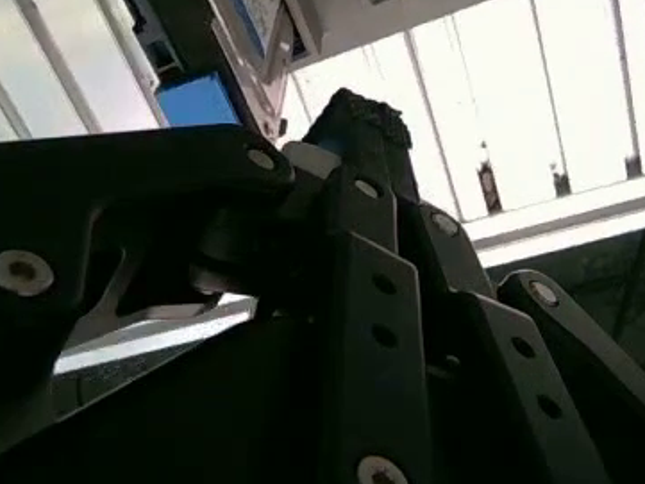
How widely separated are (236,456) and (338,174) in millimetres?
63

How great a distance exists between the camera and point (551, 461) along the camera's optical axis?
3.11 inches

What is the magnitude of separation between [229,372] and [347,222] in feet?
0.12

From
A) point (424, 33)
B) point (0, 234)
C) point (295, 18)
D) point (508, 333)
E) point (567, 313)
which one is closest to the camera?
point (0, 234)

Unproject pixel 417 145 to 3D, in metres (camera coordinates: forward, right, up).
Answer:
(0.390, 0.052, 0.054)

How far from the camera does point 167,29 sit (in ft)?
0.65

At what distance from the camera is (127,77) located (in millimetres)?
370

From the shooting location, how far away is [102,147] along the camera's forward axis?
9.8 cm

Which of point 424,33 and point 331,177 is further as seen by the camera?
point 424,33

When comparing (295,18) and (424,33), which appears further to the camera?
(424,33)

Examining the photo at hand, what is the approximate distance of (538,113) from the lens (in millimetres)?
378

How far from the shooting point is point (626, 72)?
36.4 cm

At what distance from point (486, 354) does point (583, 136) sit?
32.2 cm

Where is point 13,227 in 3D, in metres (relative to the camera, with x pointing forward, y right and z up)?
(0.079, -0.035, 0.002)

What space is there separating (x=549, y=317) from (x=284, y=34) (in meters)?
0.20

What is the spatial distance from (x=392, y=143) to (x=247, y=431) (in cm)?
9.2

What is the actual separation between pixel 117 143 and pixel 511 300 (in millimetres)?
71

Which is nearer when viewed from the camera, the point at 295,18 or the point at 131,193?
the point at 131,193

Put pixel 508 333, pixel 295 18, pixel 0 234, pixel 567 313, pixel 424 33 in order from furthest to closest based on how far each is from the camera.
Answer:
pixel 424 33, pixel 295 18, pixel 567 313, pixel 508 333, pixel 0 234

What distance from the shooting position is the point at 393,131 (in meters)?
0.16

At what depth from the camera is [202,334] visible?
472mm

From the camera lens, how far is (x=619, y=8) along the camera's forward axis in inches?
13.54

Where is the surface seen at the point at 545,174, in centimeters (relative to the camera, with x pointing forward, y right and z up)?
(39.9, 12.6, 3.9)
